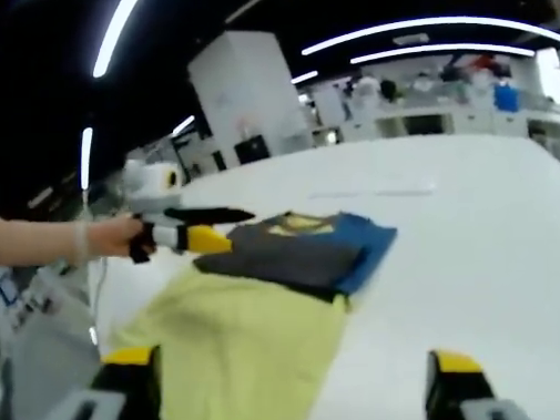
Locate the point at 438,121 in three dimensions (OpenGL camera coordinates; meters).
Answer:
(2.048, 1.259, -2.399)

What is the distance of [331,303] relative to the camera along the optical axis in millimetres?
235

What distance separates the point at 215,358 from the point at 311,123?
2.74m

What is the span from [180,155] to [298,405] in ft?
19.67

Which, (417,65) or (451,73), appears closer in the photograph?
(451,73)

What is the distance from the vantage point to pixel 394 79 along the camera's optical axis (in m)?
5.16

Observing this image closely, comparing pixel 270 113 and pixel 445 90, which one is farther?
pixel 445 90

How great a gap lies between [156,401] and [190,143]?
19.064 feet

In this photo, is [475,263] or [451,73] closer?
[475,263]

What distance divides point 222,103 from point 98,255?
10.026 ft

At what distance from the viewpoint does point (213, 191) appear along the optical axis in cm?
112.6

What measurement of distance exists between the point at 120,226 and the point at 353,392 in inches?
13.51

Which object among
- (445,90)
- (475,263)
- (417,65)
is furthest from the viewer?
(417,65)

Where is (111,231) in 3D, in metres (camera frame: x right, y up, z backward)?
(-0.244, -0.021, -0.271)

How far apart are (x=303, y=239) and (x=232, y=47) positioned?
9.888ft

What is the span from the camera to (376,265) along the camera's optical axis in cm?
26.4

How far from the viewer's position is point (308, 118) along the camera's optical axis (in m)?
2.62

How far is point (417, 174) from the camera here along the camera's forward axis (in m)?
0.48

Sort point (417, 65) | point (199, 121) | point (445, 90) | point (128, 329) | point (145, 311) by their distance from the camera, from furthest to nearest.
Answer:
1. point (417, 65)
2. point (445, 90)
3. point (199, 121)
4. point (145, 311)
5. point (128, 329)

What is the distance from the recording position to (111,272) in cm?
63.9

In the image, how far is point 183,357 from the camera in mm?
225

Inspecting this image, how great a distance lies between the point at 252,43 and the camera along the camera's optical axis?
2.53 metres

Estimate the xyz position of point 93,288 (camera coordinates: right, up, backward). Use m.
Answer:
(-0.645, -0.239, -0.573)
